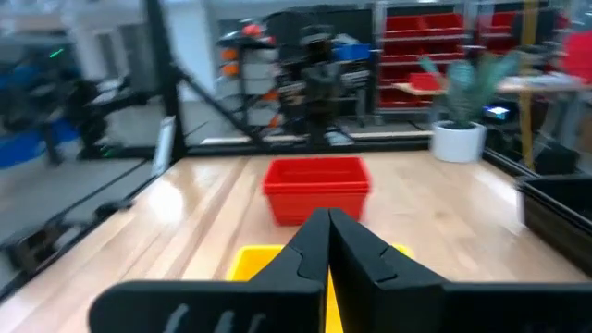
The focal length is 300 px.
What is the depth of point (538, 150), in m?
2.511
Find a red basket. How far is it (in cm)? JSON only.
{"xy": [309, 184], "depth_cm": 41.2}
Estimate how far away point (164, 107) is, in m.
0.724
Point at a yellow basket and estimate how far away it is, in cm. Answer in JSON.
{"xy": [255, 255], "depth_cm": 26.4}
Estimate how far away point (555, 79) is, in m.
2.208
